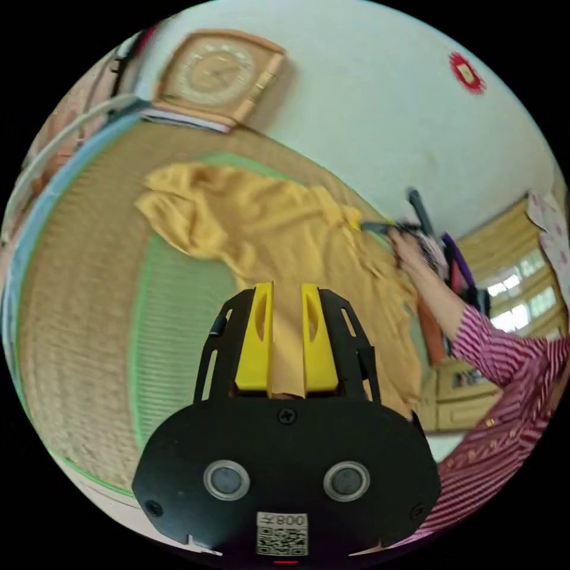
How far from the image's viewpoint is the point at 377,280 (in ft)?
1.807

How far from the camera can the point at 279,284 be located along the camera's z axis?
321 mm

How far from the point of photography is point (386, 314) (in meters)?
0.518

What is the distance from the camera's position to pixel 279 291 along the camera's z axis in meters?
0.317
